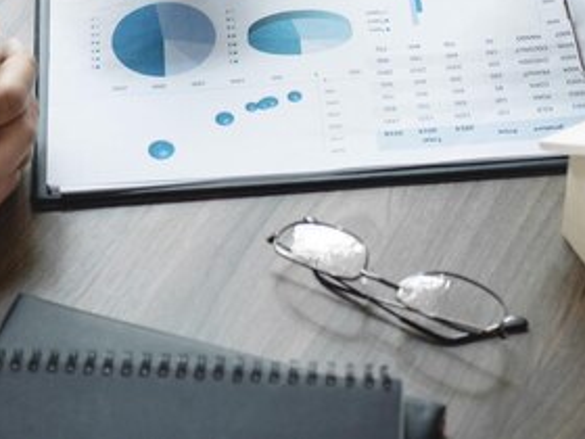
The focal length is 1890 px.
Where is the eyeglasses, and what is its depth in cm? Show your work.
Pixel: (412, 295)
Opposite edges: (268, 237), (523, 331)
Size in the image = √((523 - 268)² + (331 - 237)²) = 272 px
True size ≈ 12.0 cm
Depth = focal length · true size / size in the image = 1890 · 12.0 / 272 = 83.4 cm
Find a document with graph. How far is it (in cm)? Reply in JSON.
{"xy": [318, 51], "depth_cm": 92.1}
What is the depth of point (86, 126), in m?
0.902
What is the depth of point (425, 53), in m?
0.917
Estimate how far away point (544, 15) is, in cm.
93.1
